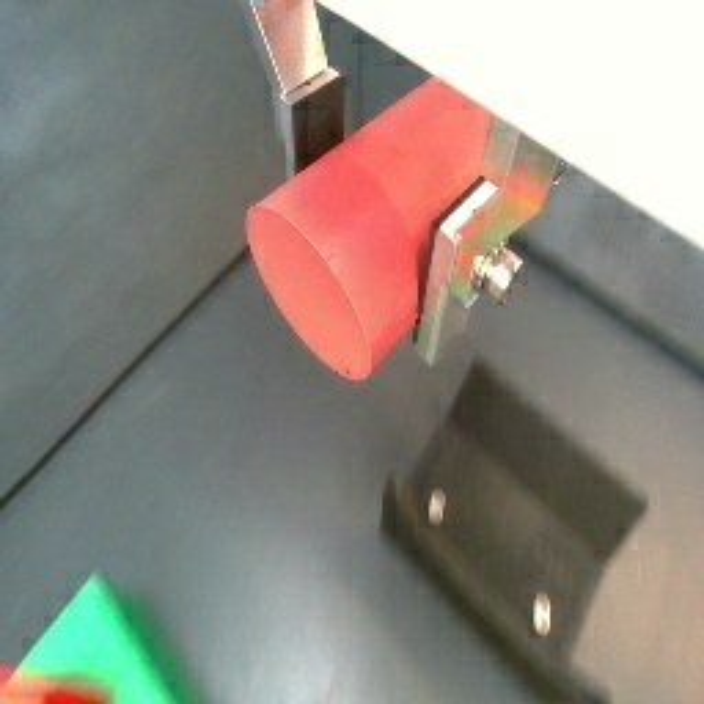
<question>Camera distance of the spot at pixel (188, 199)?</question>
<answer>35.3cm</answer>
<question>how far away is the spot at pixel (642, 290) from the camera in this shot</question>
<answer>33.2cm</answer>
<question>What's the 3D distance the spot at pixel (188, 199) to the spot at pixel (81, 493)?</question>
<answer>18.7cm</answer>
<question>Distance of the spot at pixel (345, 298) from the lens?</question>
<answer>11.8cm</answer>
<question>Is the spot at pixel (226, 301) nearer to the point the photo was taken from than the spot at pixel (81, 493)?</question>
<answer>no</answer>
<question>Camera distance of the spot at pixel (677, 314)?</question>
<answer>32.3cm</answer>
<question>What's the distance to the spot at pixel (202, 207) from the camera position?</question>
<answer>36.0cm</answer>
